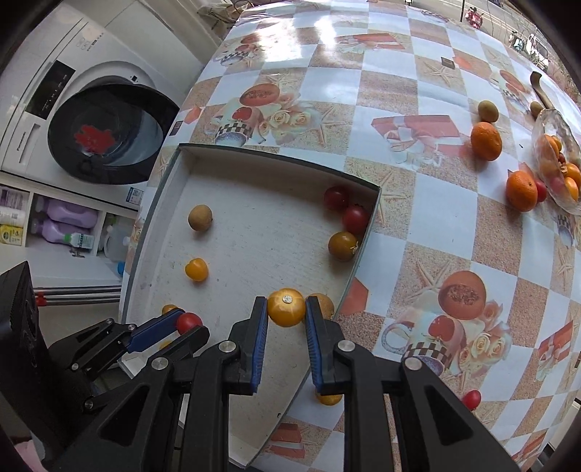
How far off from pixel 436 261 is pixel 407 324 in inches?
2.26

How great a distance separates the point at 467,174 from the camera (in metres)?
0.15

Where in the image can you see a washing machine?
(105,134)

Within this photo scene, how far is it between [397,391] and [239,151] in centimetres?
20.3

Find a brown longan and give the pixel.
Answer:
(323, 305)

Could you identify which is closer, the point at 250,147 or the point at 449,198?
the point at 449,198

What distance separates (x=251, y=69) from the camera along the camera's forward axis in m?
0.24

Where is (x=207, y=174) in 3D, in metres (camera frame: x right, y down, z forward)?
(-0.086, -0.081, 0.228)

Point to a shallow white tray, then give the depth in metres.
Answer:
(254, 154), 0.181 metres

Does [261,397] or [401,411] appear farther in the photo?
[261,397]

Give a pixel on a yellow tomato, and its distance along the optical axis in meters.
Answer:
[286, 307], 0.115 meters

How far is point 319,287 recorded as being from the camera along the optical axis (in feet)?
0.58

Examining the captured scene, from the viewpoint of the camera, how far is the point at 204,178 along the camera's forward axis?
0.23m

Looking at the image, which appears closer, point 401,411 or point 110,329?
point 401,411

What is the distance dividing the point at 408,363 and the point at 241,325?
0.244ft

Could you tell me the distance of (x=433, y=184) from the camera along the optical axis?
159mm

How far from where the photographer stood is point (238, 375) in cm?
6.8

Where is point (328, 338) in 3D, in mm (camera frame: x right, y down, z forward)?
(18, 37, 86)

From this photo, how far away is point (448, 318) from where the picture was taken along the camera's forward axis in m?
0.14

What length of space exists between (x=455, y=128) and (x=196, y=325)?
29.9cm

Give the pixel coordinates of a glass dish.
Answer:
[574,174]

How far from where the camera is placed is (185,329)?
0.15 metres
